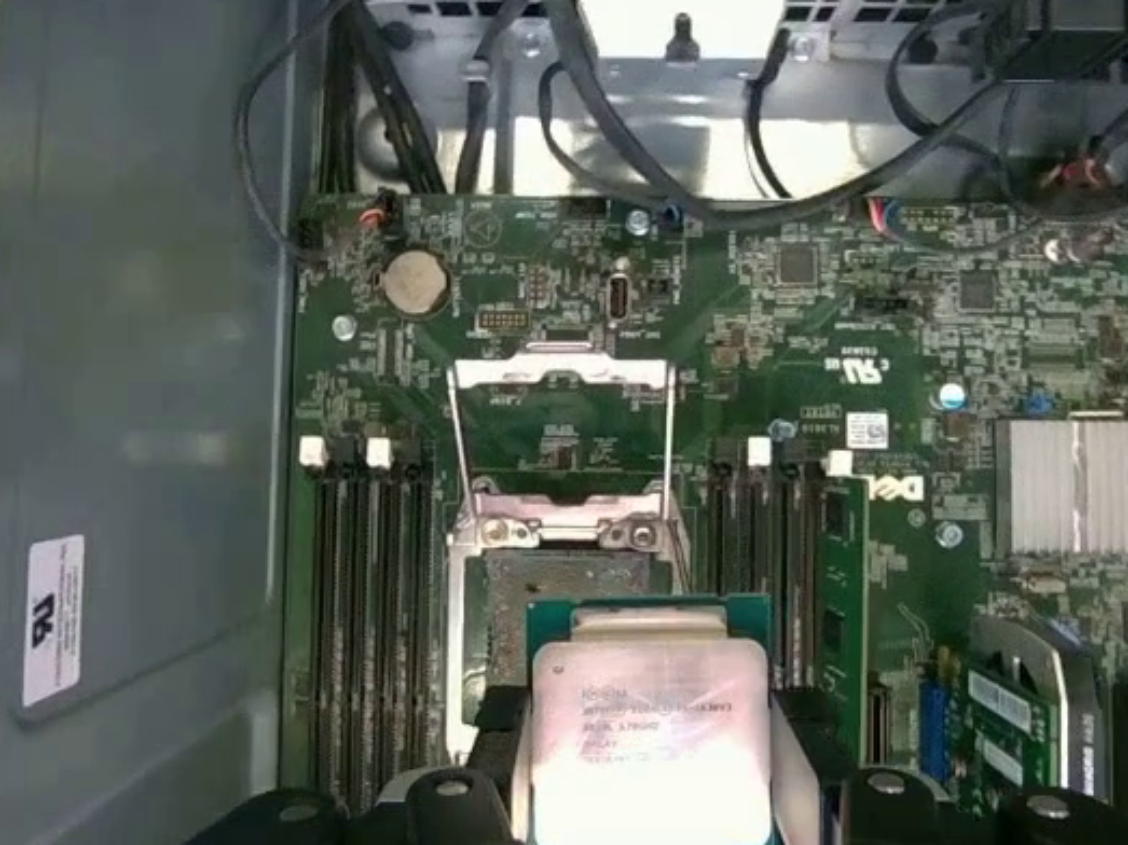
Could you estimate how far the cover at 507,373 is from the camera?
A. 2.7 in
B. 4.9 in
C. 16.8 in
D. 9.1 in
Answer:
D.
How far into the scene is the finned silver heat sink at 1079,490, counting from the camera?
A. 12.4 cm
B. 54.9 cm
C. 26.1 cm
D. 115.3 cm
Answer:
C.
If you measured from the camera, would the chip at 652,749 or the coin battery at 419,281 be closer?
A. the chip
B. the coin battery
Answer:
A.
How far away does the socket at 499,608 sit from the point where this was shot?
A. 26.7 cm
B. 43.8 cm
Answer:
A.
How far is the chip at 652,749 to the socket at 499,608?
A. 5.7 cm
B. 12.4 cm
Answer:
B.
